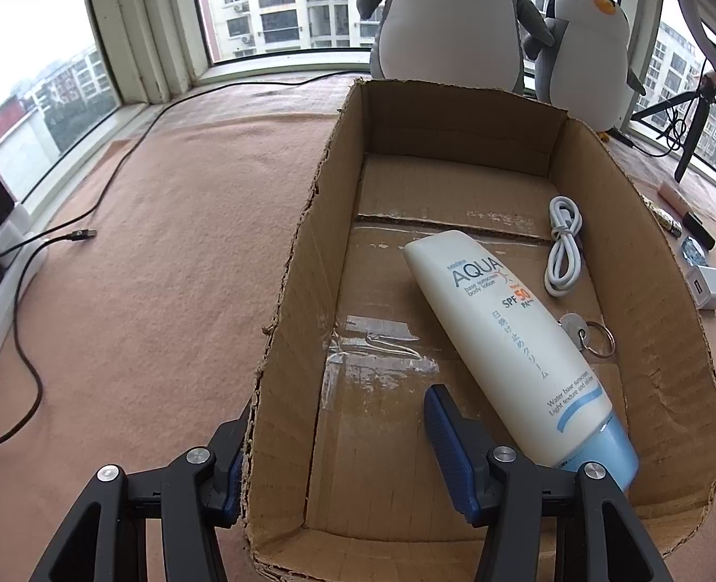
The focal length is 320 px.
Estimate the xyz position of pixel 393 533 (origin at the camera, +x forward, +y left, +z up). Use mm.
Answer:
(91, -14, -86)

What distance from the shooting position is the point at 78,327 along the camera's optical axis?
147 mm

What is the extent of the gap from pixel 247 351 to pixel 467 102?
202 millimetres

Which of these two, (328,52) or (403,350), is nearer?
(403,350)

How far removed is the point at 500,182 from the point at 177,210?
23.0cm

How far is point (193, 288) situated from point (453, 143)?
0.636ft

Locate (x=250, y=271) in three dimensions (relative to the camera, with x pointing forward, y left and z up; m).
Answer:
(0.167, 0.057, 0.011)

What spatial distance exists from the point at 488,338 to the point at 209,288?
13.8 cm

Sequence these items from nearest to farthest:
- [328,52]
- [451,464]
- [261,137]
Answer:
[451,464] → [261,137] → [328,52]

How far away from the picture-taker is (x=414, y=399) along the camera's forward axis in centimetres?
12.1

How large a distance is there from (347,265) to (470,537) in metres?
0.13

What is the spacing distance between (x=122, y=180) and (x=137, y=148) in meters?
0.07

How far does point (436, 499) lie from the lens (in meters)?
0.10

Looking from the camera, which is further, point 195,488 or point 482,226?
point 482,226

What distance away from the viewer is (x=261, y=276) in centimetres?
16.5

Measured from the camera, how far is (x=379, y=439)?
11.2 cm

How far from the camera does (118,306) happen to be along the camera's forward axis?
15.6 centimetres

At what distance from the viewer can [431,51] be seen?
0.802ft

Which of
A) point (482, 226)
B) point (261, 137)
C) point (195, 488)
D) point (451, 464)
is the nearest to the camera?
point (195, 488)

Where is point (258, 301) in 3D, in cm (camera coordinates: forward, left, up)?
(15.6, 4.9, -0.5)

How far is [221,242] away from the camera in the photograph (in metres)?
0.18

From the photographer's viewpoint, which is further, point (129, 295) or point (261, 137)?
point (261, 137)

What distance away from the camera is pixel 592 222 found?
0.16 metres
